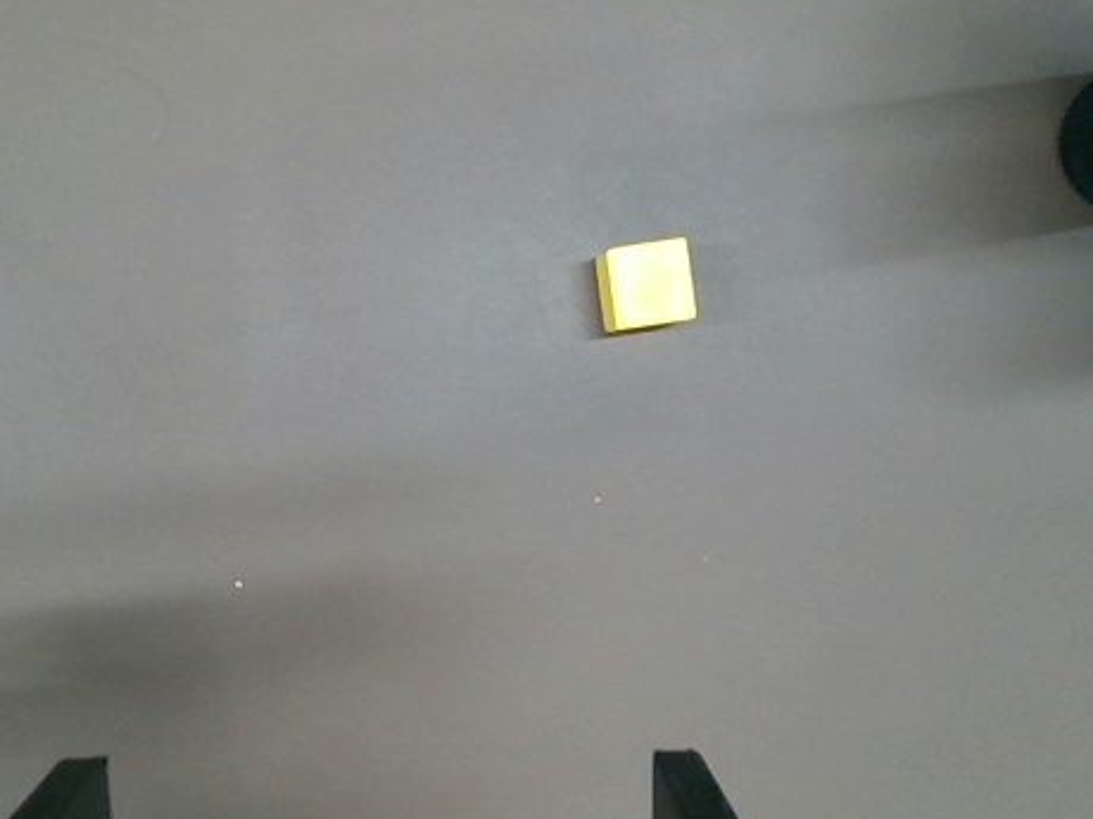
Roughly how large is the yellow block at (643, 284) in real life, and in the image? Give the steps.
Physical size ≈ 5.6 cm
Edges: (599, 292), (693, 277)
Size in pixels = sqrt((693 - 599)^2 + (292 - 277)^2) = 95 px
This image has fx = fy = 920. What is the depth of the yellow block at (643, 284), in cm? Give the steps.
Distance = focal length * physical size / size in pixels = 920 * 5.6 / 95 = 54.2 cm
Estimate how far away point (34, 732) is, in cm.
62.4
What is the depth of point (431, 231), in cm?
59.5
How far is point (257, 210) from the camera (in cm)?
59.4
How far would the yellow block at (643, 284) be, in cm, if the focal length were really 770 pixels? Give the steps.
Distance = focal length * physical size / size in pixels = 770 * 5.6 / 95 = 45.4 cm
